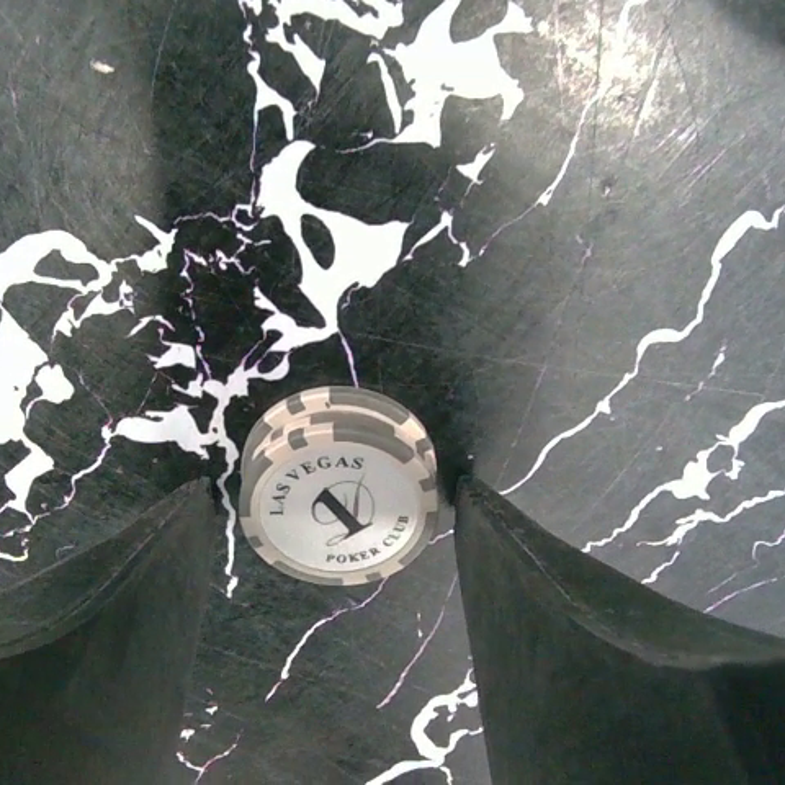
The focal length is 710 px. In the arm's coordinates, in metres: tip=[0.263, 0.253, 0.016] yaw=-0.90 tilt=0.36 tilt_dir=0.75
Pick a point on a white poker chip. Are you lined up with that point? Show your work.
White poker chip: at (337, 497)
Where the gripper would land: (332, 490)
Gap right in the image ≈ 0.002 m
Gap up in the image ≈ 0.010 m
Image right, in the arm's axes = (cos(yaw), sin(yaw)) = (cos(-0.90), sin(-0.90)) = (0.622, -0.783)
Image up, in the arm's axes = (-sin(yaw), cos(yaw)) = (0.783, 0.622)
Move = gap right * image right + gap up * image up = 0.002 * (0.622, -0.783) + 0.010 * (0.783, 0.622) = (0.009, 0.005) m
Goal = tip + move = (0.263, 0.253) + (0.009, 0.005) = (0.272, 0.258) m
Distance to move = sqrt(0.009^2 + 0.005^2) = 0.010 m
Lined up (within 0.02 m)? 0.010 < 0.02, so yes
